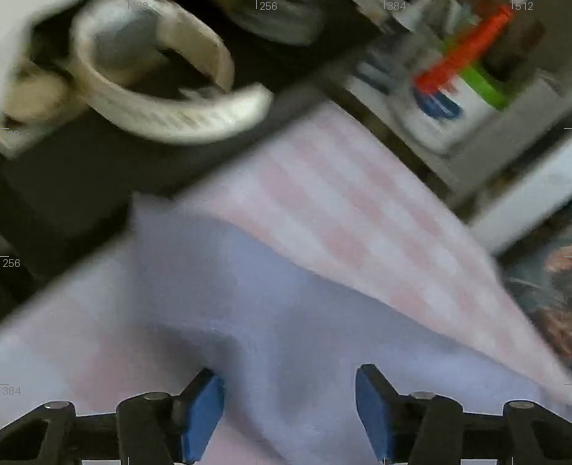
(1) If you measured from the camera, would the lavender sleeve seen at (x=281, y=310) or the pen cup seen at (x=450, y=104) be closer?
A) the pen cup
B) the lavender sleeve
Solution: B
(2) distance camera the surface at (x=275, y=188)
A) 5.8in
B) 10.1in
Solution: B
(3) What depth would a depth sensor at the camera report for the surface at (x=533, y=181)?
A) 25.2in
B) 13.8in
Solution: B
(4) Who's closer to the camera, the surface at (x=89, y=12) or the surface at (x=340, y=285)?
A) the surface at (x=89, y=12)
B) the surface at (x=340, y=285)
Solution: A
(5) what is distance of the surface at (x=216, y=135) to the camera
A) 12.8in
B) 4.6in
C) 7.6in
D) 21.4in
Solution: C
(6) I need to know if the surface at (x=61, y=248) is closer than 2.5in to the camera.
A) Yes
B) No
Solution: B
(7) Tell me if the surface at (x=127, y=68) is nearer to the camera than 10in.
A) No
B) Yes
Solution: B
